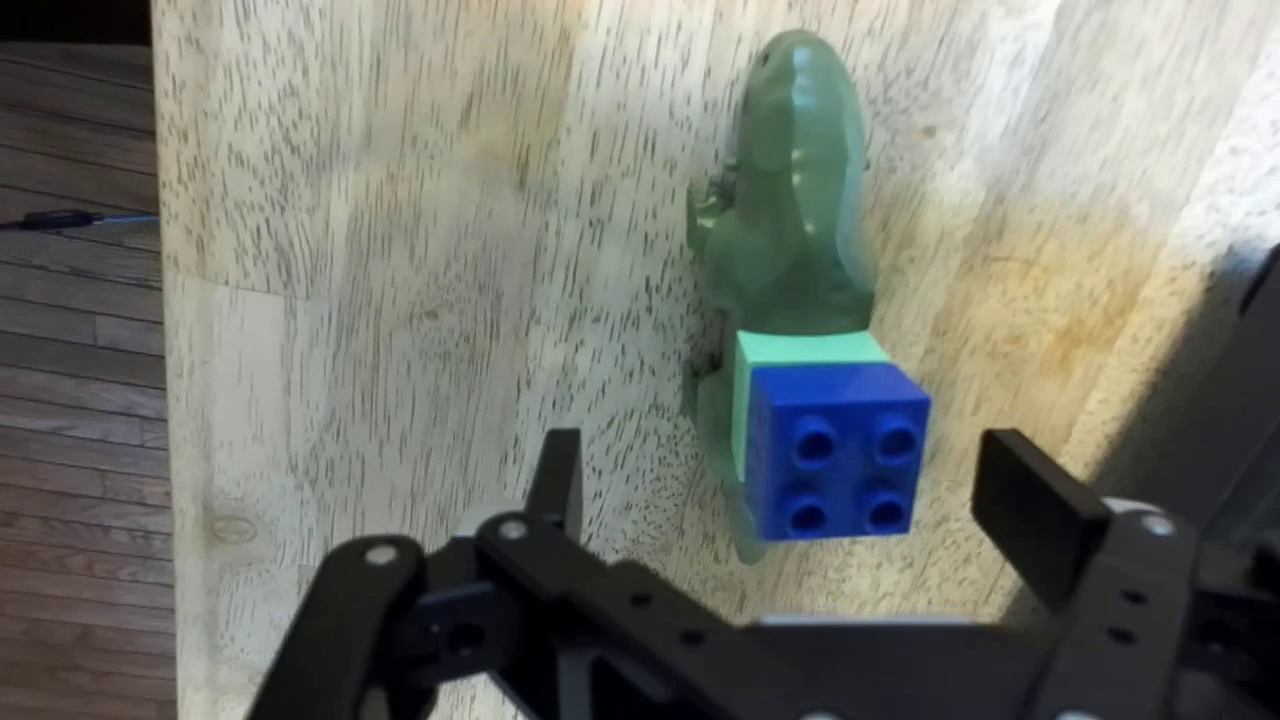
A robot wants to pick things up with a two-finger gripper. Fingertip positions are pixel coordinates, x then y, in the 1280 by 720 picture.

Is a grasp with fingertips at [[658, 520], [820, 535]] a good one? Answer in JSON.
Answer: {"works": false, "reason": "slips"}

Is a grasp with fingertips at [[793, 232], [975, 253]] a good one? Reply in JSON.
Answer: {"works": false, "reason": "misses"}

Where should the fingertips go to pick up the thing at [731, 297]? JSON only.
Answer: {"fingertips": [[669, 361], [950, 392]]}

